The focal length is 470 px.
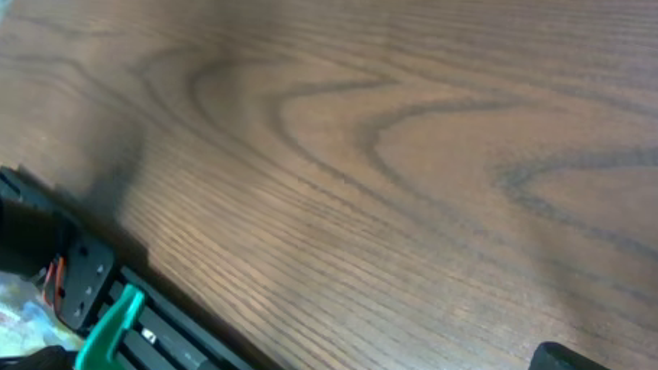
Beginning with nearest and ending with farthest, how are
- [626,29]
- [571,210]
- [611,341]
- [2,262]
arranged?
[611,341] < [571,210] < [626,29] < [2,262]

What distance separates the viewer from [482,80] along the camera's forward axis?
0.964 feet

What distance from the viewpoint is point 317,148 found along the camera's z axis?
336 mm

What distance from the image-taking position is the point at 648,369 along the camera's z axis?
205 millimetres

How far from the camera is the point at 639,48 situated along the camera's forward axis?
0.26 meters

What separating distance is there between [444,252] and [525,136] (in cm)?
7.8

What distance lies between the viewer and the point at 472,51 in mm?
305

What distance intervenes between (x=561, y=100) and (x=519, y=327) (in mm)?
125

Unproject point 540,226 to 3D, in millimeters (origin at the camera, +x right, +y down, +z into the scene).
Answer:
(107, 21, 247)

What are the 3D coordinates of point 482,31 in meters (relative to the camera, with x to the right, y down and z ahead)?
(0.095, -0.096, 0.307)

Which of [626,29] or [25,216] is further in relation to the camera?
[25,216]

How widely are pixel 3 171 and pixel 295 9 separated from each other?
40.4 centimetres

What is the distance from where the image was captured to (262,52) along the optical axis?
15.85 inches

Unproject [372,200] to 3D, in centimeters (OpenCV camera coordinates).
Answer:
(2.7, 1.0, 30.0)

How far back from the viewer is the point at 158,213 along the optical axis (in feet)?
1.30

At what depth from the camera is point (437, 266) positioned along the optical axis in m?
0.26

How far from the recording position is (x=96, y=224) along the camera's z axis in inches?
17.05

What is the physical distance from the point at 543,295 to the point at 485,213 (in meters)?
0.05

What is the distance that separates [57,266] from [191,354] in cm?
17.3

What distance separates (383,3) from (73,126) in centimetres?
37.8

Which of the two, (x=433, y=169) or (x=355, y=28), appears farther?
(x=355, y=28)

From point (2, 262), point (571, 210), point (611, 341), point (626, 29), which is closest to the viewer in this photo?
point (611, 341)
